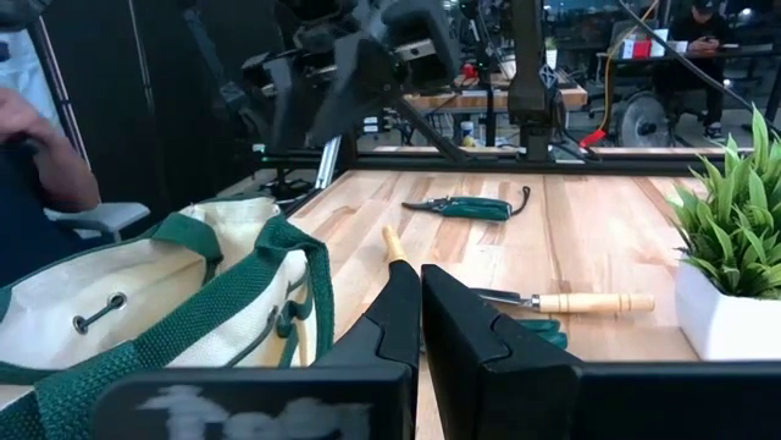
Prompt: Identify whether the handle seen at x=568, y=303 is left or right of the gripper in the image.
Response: I'd say right.

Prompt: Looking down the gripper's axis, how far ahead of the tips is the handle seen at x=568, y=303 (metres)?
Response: Around 0.208 metres to go.

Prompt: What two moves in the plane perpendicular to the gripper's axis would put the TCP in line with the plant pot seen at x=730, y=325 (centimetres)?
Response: You'd move 22.0 centimetres to the right and 10.5 centimetres down.

